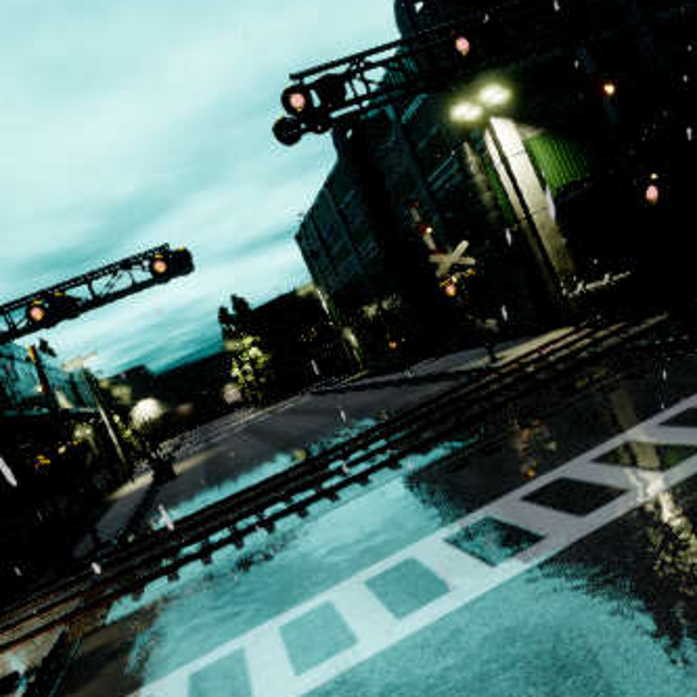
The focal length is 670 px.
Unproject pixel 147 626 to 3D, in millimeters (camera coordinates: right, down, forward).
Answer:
(-3813, 5297, 12660)

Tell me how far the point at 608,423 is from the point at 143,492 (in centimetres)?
3093

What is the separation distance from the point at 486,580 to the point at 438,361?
31.8 metres

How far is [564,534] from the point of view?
28.3 ft

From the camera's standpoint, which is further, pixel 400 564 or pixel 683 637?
pixel 400 564

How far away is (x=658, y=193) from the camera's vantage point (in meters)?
15.2

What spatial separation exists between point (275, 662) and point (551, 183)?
79.5 ft

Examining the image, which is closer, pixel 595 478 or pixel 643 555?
pixel 643 555

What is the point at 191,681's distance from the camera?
30.1 ft

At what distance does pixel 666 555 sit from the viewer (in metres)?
7.01

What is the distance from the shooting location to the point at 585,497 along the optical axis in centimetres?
960

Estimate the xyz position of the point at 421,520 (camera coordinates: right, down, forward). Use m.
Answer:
(1.30, 3.06, 11.84)

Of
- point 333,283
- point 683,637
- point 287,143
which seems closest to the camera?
point 683,637

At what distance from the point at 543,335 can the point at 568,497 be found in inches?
796

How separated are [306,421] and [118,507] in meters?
11.8

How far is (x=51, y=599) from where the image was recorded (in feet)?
59.4

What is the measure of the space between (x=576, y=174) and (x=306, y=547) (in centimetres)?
2151

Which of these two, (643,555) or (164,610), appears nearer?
(643,555)

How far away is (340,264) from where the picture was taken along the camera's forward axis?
56.8m

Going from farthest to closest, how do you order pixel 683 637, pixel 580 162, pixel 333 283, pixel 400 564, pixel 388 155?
pixel 333 283 → pixel 388 155 → pixel 580 162 → pixel 400 564 → pixel 683 637

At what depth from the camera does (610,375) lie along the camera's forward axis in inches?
662

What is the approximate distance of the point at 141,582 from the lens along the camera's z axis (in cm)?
1494

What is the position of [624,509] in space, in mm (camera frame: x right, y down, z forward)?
(3566, 2087, 8593)
